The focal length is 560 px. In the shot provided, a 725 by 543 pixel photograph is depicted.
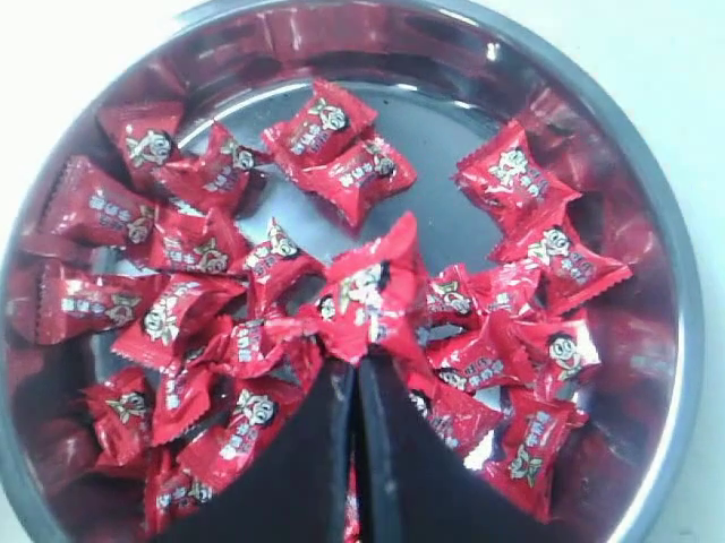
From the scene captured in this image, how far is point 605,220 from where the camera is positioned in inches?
8.41

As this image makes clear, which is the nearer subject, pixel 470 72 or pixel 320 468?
pixel 320 468

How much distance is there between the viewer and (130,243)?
20.5cm

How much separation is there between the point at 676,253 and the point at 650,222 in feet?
0.044

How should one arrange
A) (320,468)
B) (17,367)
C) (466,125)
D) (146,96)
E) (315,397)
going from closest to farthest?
(320,468), (315,397), (17,367), (146,96), (466,125)

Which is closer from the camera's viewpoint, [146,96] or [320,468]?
[320,468]

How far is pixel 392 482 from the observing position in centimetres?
7.2

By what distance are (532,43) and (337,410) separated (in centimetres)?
15.9

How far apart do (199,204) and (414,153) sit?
0.286ft

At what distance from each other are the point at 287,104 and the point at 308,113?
0.065 ft

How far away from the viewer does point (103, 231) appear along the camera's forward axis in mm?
197

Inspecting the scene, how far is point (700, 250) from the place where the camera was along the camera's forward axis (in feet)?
0.750

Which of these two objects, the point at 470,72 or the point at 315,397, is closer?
the point at 315,397

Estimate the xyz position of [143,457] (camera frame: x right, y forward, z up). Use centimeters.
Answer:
(-7.2, 18.7, -6.9)

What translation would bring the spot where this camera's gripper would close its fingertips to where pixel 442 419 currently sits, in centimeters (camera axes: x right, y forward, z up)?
(2.7, 6.4, -2.4)

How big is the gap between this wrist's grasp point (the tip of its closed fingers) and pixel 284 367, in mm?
87

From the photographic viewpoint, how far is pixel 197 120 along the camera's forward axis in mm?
219

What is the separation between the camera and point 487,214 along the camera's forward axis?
22.5 cm

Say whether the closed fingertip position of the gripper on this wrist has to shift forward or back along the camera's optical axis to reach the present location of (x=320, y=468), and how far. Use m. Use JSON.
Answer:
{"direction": "back", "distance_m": 0.045}

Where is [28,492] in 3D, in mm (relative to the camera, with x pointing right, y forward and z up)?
(-98, 167, -72)

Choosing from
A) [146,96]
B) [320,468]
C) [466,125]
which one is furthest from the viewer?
[466,125]

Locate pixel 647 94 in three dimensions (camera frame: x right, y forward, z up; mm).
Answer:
(121, 237, 65)

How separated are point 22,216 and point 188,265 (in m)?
0.054

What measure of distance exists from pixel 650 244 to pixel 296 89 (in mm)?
145

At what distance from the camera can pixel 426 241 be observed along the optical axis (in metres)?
0.224

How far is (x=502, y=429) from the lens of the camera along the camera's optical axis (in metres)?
0.202

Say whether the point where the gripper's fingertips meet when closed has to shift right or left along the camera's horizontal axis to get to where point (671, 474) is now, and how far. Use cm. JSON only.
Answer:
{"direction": "right", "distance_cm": 9.6}
